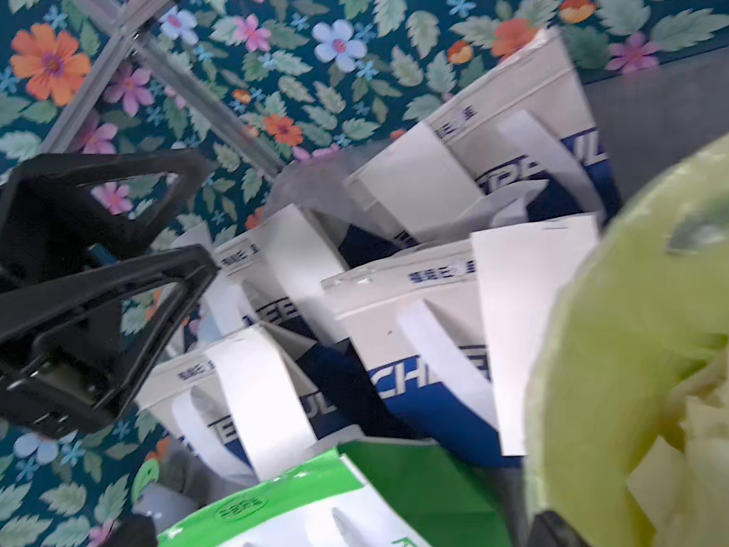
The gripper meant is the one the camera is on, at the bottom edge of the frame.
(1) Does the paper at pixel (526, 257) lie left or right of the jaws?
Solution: right
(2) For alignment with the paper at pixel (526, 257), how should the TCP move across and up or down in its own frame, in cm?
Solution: 11.9 cm right; 3.3 cm down
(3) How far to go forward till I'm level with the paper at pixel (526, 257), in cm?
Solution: 19.9 cm
